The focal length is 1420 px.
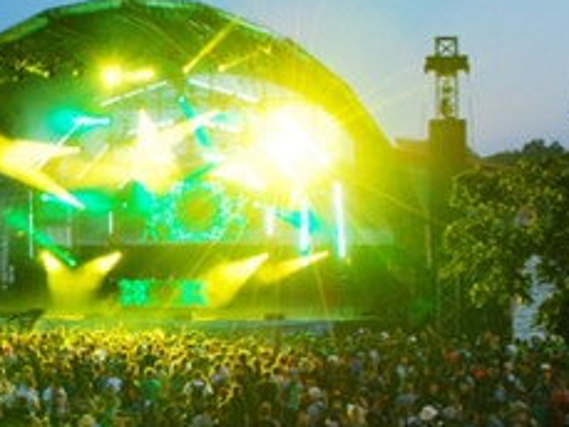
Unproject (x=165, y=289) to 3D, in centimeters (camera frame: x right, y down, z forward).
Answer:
(-310, 197, 3678)

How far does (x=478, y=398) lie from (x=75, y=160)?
84.3ft

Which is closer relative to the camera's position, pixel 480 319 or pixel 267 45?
pixel 480 319

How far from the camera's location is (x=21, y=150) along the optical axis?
128 feet

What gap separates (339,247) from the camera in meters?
35.5

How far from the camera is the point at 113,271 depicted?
3855 cm

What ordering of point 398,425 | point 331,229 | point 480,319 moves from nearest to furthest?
point 398,425, point 480,319, point 331,229

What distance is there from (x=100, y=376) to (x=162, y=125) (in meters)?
22.5

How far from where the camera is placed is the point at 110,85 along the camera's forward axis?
3747 centimetres

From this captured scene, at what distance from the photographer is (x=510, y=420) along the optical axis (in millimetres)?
14148

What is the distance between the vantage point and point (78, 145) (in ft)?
130

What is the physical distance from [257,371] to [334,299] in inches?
830

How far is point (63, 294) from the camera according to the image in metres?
38.7

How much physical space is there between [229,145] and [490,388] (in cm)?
2279

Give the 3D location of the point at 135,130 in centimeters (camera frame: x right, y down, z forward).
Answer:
(-410, -230, 3892)

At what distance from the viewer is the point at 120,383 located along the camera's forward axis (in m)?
15.8

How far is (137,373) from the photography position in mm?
16524

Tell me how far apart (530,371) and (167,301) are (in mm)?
19737

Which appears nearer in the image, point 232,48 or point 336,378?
point 336,378

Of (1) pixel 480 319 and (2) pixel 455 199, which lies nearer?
(2) pixel 455 199

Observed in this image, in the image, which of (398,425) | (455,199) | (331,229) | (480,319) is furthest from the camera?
(331,229)

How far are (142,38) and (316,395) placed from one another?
24.3 meters

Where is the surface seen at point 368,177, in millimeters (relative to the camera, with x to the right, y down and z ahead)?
(2106, -912, 36265)
